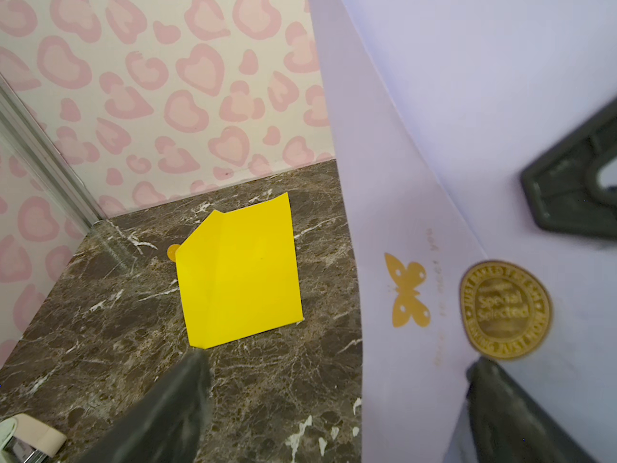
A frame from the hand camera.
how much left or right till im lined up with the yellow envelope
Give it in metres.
Left 0.136 m

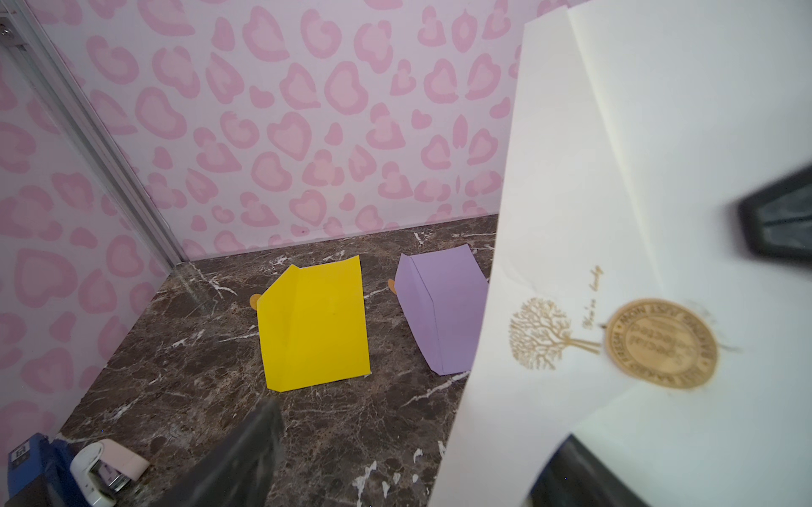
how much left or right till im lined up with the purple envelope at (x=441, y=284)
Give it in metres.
Right 0.071 m

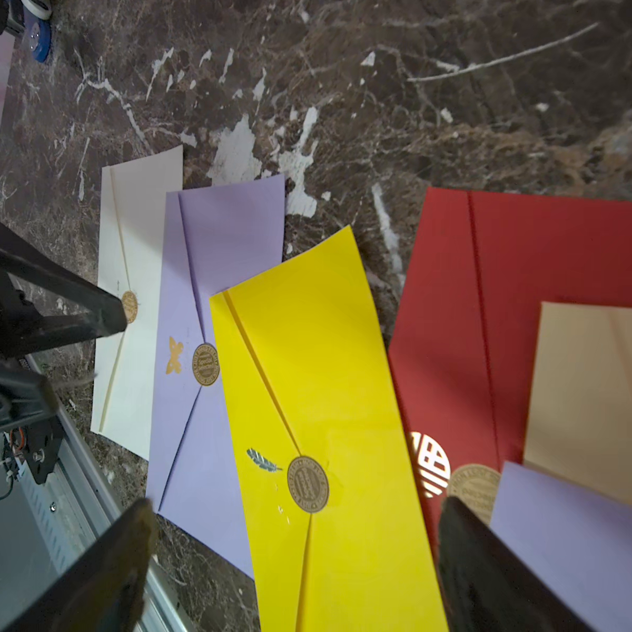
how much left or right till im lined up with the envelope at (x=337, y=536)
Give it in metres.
Right 0.021 m

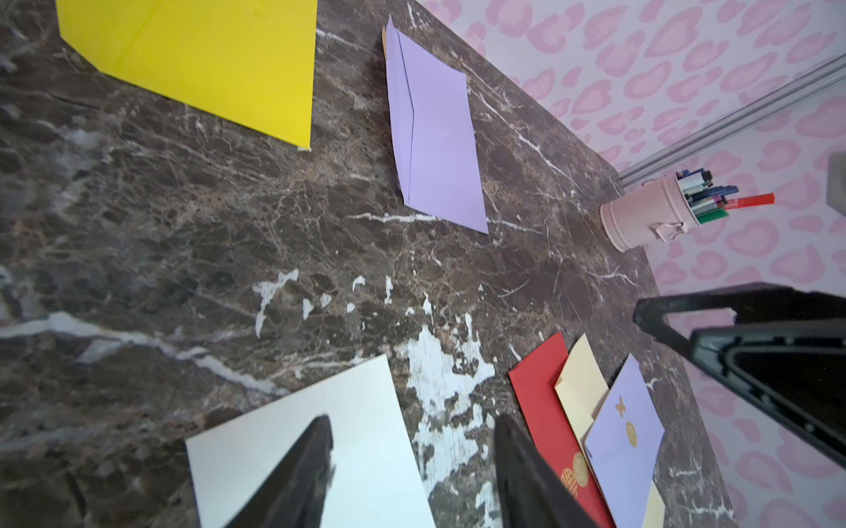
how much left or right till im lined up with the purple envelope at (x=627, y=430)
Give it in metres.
Right 0.255 m

